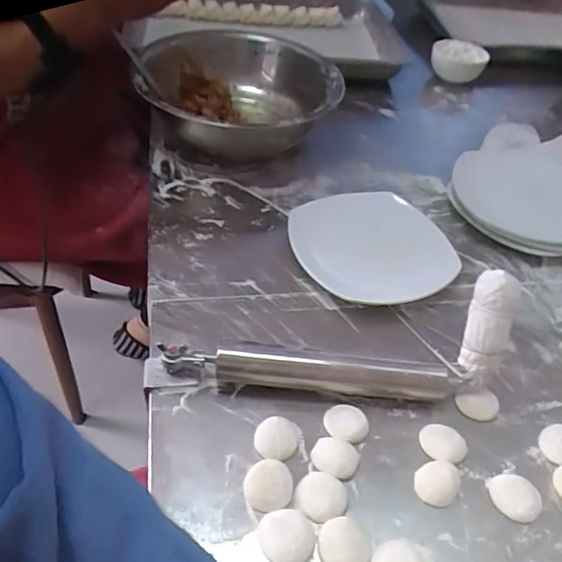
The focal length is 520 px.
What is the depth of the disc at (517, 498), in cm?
41.6
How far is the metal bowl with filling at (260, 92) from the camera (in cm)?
71.1
